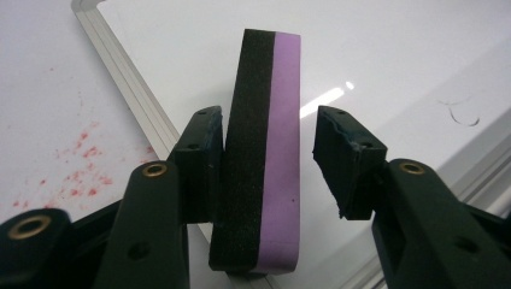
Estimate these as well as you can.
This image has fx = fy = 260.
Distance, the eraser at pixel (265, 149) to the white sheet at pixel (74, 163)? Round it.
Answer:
Around 0.13 meters.
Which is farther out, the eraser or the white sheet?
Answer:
The white sheet, I'd say.
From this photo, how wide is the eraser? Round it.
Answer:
About 0.03 meters across.
